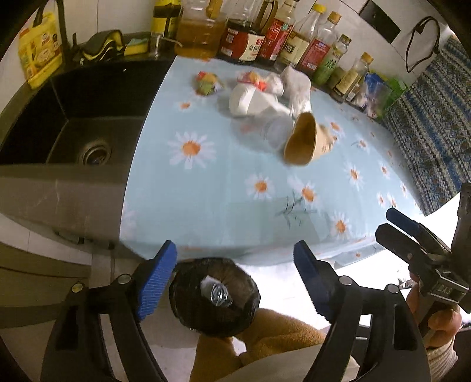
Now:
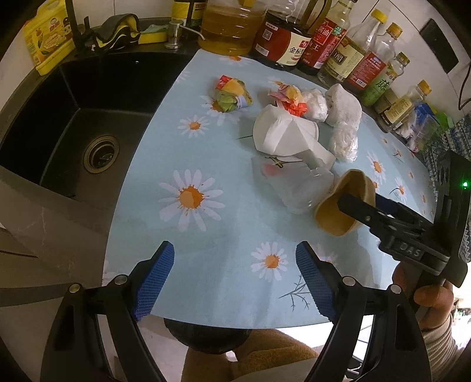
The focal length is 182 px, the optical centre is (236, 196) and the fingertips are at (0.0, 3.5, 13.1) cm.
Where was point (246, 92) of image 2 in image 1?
[219, 81]
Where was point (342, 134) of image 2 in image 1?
[296, 100]
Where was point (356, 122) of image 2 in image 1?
[307, 91]
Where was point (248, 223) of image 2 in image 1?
[237, 161]
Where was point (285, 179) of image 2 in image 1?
[258, 128]
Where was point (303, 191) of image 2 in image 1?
[271, 132]
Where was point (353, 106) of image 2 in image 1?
[303, 80]
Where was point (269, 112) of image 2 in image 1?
[238, 87]
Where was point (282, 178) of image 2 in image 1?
[256, 128]
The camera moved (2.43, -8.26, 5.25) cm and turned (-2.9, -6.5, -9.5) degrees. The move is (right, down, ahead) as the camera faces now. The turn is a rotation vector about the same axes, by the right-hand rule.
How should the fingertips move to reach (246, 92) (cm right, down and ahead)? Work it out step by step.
In image 1: (219, 81)
Lens distortion: too large to triangulate
Estimated depth ≈ 22.4 cm
Right of the camera ≈ 1.4 cm
Down from the camera ≈ -14.6 cm
From the fingertips = (right, down, depth) - fingertips = (1.4, -14.6, 22.4) - (0.0, 3.5, 13.1) = (1.4, -18.1, 9.3) cm
Would closing now pinch that exact spot? no
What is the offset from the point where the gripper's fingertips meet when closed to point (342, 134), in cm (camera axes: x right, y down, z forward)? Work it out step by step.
In image 1: (296, 100)
Lens distortion: too large to triangulate
Estimated depth ≈ 21.3 cm
Right of the camera ≈ 14.8 cm
Down from the camera ≈ -8.7 cm
From the fingertips = (right, down, depth) - fingertips = (14.8, -8.7, 21.3) - (0.0, 3.5, 13.1) = (14.8, -12.2, 8.2) cm
Would closing now pinch that exact spot? no
